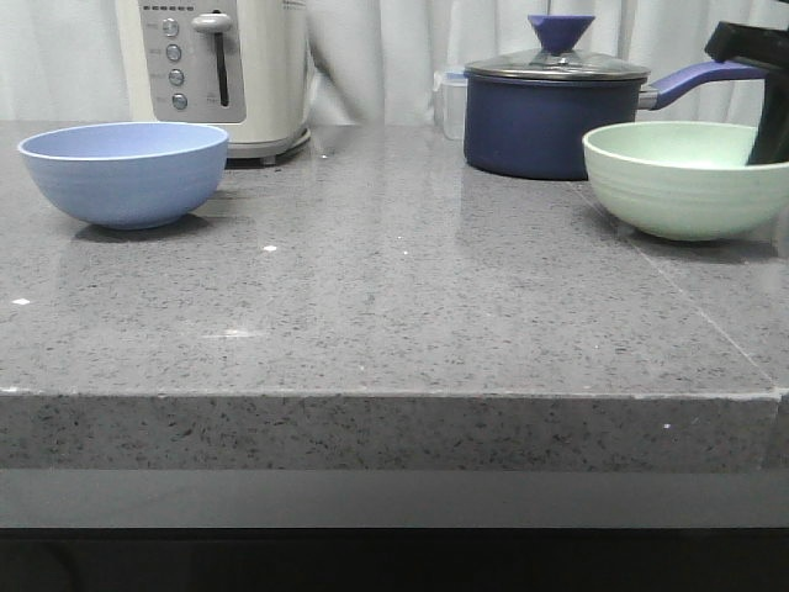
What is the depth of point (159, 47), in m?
0.54
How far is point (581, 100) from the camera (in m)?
0.52
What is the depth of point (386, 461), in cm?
25.6
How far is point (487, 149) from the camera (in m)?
0.56
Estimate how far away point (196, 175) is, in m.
0.40
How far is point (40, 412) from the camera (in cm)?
24.6
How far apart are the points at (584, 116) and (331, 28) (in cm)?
43.7
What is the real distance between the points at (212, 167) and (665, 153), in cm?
33.5
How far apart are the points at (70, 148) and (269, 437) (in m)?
0.32
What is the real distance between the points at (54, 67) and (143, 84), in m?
0.35
